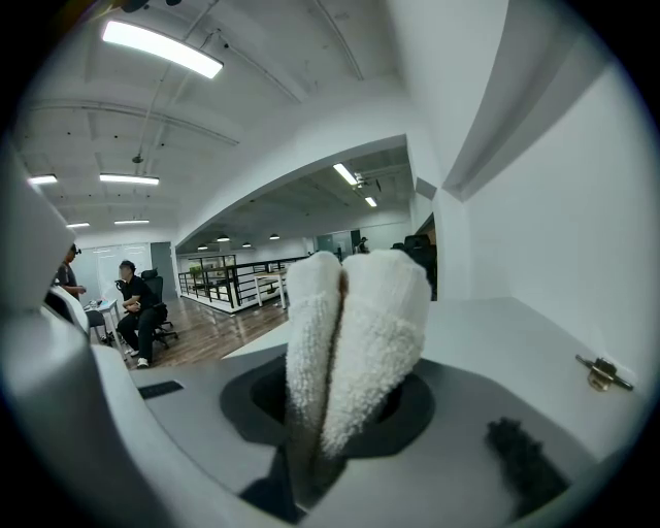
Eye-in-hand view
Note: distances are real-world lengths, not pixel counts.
line length the point at [195, 328] to the point at [433, 312] = 3.41 m
point-to-point distance the point at [206, 147]–the point at [342, 133] = 3.13 m
Euclidean distance the point at [403, 169] to the point at [357, 173] = 1.08 m
the point at [403, 169] z-depth = 3.03 m
the point at [357, 173] compared to the point at [433, 312], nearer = the point at [433, 312]
